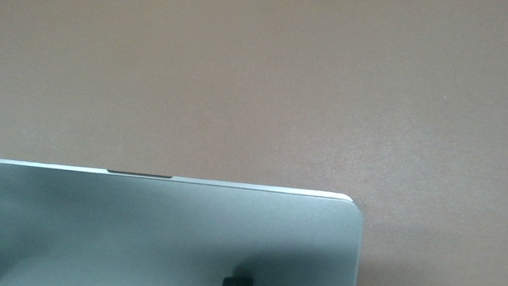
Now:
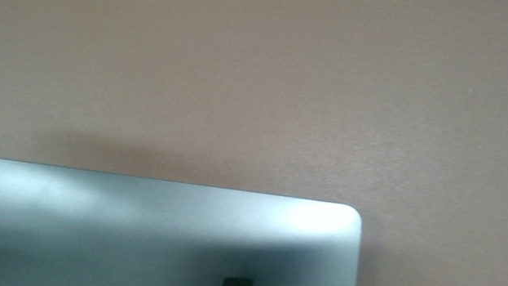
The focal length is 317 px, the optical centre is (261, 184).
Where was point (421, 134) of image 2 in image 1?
[405, 134]
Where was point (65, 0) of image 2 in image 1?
[106, 33]
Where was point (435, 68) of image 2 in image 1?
[415, 79]
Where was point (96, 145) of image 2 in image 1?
[134, 151]
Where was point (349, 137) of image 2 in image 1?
[344, 139]
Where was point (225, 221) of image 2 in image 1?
[243, 210]
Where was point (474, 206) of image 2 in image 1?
[451, 193]
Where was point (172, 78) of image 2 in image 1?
[196, 94]
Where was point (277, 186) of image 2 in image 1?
[285, 181]
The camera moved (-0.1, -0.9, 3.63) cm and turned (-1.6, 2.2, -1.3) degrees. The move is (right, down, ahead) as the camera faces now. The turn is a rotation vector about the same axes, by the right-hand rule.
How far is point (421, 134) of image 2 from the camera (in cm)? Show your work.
Match in image 1: (405, 134)
Lens distortion: small
With the camera's turn undone = (405, 134) rotated by (1.6, -2.2, 1.3) degrees = (392, 129)
Parallax in x = 392 - 421 = -29 px
Pixels from centre = 392 - 261 = 131 px
Depth = (focal length * move right - pixels from centre * move ahead) / parallax = (317 * (-0.1) - 131 * 3.63) / (-29) = (-31.7 - 475.53) / (-29) = -507.23 / (-29) = 17.5 cm
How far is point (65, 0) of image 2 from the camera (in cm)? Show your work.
Match in image 1: (106, 33)
Lens distortion: small
With the camera's turn undone = (106, 33) rotated by (1.6, -2.2, 1.3) degrees = (92, 15)
Parallax in x = 92 - 65 = 27 px
Pixels from centre = 92 - 261 = -169 px
Depth = (focal length * move right - pixels from centre * move ahead) / parallax = (317 * (-0.1) - (-169) * 3.63) / 27 = (-31.7 - (-613.47)) / 27 = 581.77 / 27 = 21.5 cm
